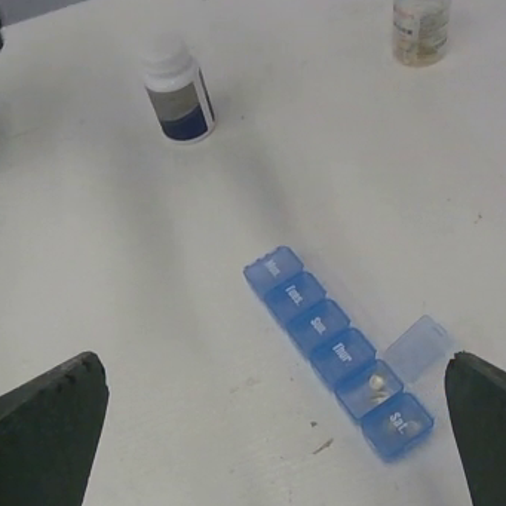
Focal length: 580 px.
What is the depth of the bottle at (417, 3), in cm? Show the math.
Real size ≈ 4.9 cm
Endpoints: (393, 3), (450, 3)
Size in the image = 450 - 393 = 57 px
Depth = focal length × real size / size in the image = 580 × 4.9 / 57 = 49.9 cm
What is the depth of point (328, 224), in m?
0.46
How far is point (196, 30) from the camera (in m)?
0.63
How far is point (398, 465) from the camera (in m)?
0.36
